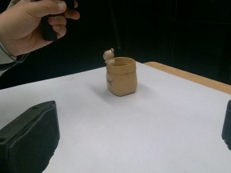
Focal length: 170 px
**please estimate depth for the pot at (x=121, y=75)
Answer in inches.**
I'd say 15.8 in.

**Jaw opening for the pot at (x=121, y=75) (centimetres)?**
Approximately 7.0 cm.

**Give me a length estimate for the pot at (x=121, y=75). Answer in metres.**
Approximately 0.102 m.

